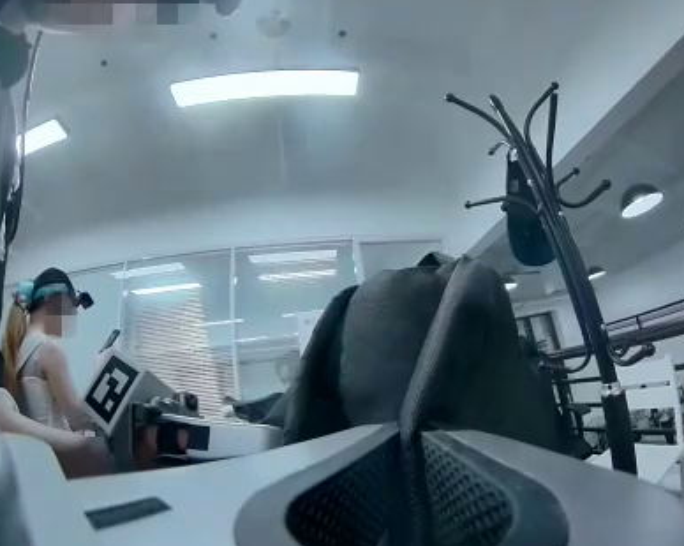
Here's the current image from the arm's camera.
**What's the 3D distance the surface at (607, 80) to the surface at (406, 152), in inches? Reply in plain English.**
distance from the surface at (607, 80) to the surface at (406, 152) is roughly 79.4 inches

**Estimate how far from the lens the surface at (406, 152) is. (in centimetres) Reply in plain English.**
The distance from the camera to the surface at (406, 152) is 272.2 centimetres.

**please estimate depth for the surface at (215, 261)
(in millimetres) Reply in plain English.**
The surface at (215, 261) lies at roughly 2338 millimetres from the camera.

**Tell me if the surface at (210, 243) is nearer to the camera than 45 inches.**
no

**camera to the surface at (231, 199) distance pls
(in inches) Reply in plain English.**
The surface at (231, 199) lies at roughly 101.6 inches from the camera.

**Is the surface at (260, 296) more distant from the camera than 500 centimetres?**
no

